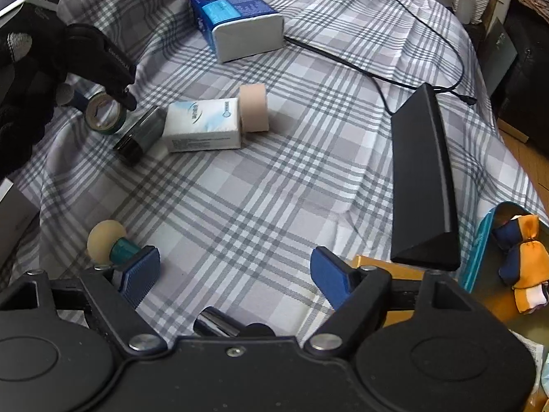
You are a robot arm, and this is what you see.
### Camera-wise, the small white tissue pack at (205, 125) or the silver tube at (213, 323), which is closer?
The silver tube is the nearer one.

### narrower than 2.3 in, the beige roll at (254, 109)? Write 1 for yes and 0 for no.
1

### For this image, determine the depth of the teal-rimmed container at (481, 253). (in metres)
Close to 0.195 m.

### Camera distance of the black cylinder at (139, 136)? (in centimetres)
30.1 cm or so.

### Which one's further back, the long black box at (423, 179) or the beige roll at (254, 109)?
The beige roll is further away.

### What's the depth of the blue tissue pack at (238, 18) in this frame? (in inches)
It's roughly 14.0 in from the lens.

